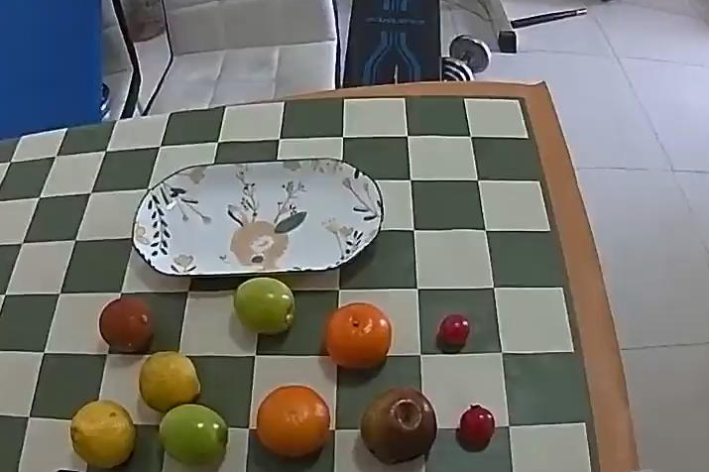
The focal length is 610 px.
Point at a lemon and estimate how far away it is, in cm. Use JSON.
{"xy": [100, 431], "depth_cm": 50.7}
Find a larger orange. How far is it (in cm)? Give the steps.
Position in the image: (294, 413)
Edge pixels: (257, 416), (329, 426)
Apparent size = √((329 − 257)² + (426 − 416)²) = 73 px
True size ≈ 6.4 cm
Depth = focal length × true size / apparent size = 610 × 6.4 / 73 = 53.5 cm
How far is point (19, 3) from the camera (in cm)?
109.7
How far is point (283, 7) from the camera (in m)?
1.28
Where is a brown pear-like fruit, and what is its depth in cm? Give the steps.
Position in the image: (398, 422)
Edge pixels: (361, 437), (434, 412)
Apparent size = √((434 − 361)² + (437 − 412)²) = 77 px
True size ≈ 6.6 cm
Depth = focal length × true size / apparent size = 610 × 6.6 / 77 = 52.3 cm
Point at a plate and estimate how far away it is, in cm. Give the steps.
Position in the image: (255, 216)
Edge pixels: (134, 224), (382, 211)
Apparent size = √((382 − 134)² + (224 − 211)²) = 248 px
True size ≈ 28.1 cm
Depth = focal length × true size / apparent size = 610 × 28.1 / 248 = 69.1 cm
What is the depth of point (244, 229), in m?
0.67
